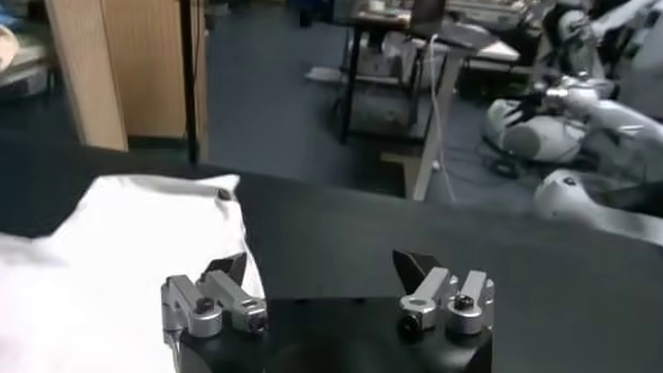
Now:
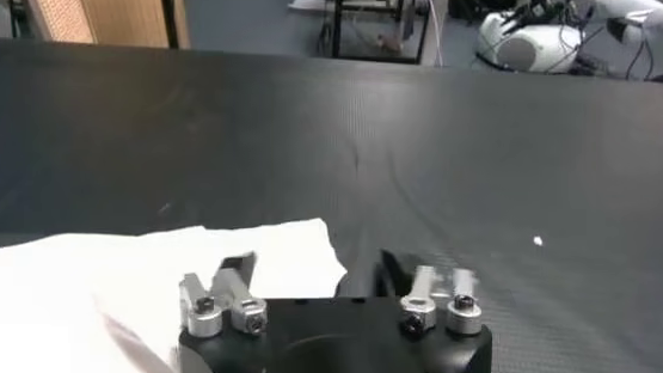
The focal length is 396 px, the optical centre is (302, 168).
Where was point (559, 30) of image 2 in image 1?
[563, 124]
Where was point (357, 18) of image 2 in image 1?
[370, 92]
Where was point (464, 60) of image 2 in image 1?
[470, 142]
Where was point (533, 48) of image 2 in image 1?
[538, 138]
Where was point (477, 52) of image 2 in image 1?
[483, 135]
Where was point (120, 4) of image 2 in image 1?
[146, 70]
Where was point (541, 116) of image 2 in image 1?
[503, 269]
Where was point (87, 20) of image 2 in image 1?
[114, 88]
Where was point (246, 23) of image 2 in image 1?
[264, 89]
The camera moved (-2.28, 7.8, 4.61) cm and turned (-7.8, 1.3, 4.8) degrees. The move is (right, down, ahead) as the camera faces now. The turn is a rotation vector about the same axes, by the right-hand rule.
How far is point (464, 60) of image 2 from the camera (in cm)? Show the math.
Same point in image 1: (470, 142)
Lens distortion: small
Without the rotation = (470, 142) rotated by (7.8, -1.3, -4.8) degrees = (458, 74)
Shift in y = 74 - 60 = 14 px
Pixels from centre = 74 - 168 = -94 px
Depth = (focal length × move down - pixels from centre × move ahead) / shift = (396 × 7.8 - (-94) × 4.61) / 14 = (3088.8 - (-433.34)) / 14 = 3522.14 / 14 = 251.6 cm
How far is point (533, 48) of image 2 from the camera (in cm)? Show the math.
Same point in image 1: (538, 138)
Lens distortion: small
Without the rotation = (538, 138) rotated by (7.8, -1.3, -4.8) degrees = (526, 64)
Shift in y = 64 - 48 = 16 px
Pixels from centre = 64 - 168 = -104 px
Depth = (focal length × move down - pixels from centre × move ahead) / shift = (396 × 7.8 - (-104) × 4.61) / 16 = (3088.8 - (-479.44)) / 16 = 3568.24 / 16 = 223.0 cm
